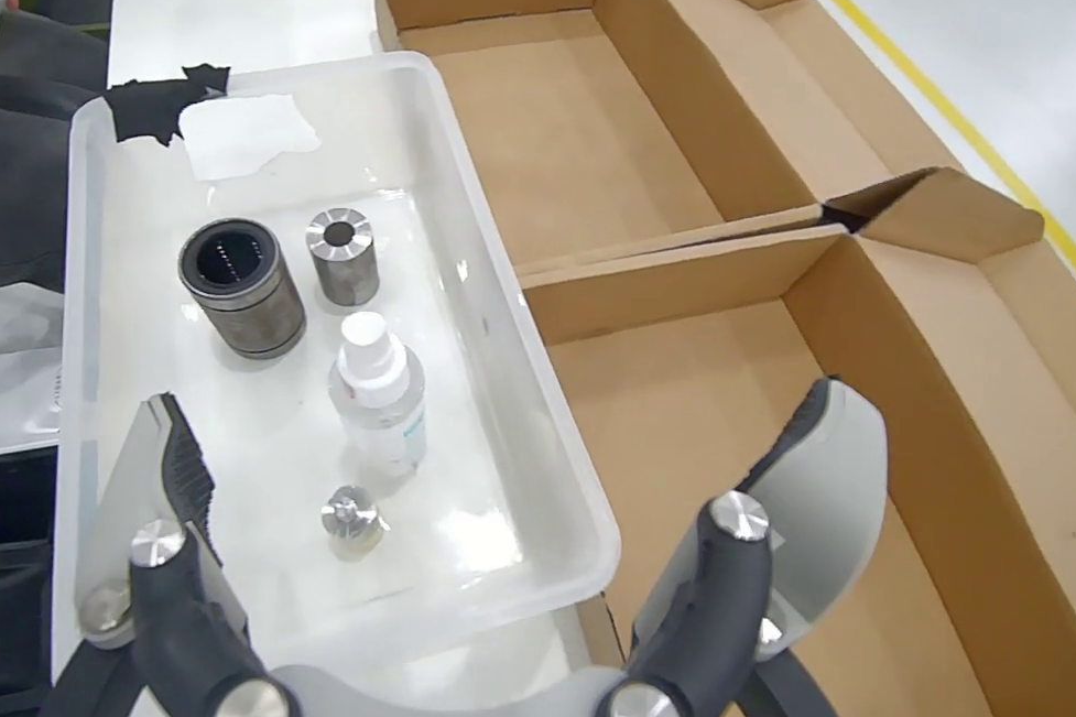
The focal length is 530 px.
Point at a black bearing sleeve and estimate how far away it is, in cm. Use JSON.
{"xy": [242, 285], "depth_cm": 26.3}
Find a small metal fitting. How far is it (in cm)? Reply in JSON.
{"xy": [352, 519], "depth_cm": 25.7}
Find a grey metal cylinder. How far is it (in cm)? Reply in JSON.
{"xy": [341, 251], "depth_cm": 29.7}
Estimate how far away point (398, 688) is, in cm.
25.2
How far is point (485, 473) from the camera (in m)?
0.299
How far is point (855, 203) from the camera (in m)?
0.303
